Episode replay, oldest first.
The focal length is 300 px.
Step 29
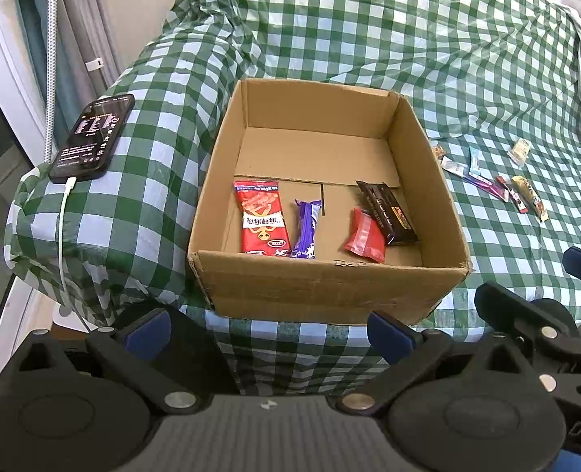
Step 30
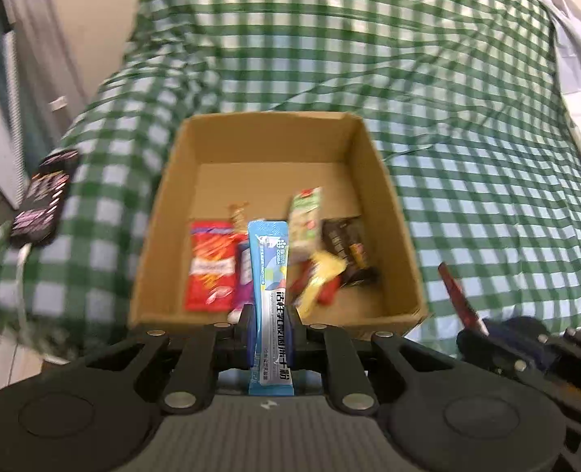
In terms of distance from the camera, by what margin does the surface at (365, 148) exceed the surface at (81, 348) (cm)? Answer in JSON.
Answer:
{"result_cm": 16.3}
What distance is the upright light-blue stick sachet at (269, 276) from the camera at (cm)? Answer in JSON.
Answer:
{"result_cm": 15.9}
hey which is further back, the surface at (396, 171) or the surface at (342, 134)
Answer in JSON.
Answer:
{"result": "surface at (396, 171)"}
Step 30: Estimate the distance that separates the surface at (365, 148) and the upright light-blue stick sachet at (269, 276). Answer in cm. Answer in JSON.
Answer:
{"result_cm": 34.4}
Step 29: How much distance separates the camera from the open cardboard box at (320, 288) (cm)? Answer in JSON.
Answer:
{"result_cm": 29.3}
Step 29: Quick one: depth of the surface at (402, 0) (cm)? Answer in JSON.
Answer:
{"result_cm": 54.0}
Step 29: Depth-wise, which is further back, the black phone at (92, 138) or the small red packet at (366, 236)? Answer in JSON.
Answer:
{"result": "small red packet"}
